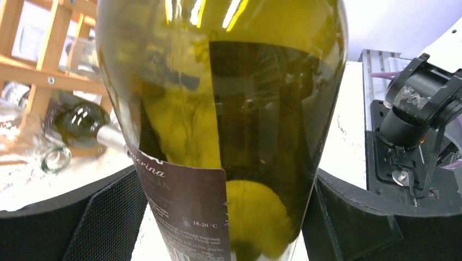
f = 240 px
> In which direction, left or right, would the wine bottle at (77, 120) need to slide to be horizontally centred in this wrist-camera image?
right
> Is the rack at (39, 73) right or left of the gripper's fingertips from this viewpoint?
left
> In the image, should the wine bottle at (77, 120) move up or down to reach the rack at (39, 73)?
up
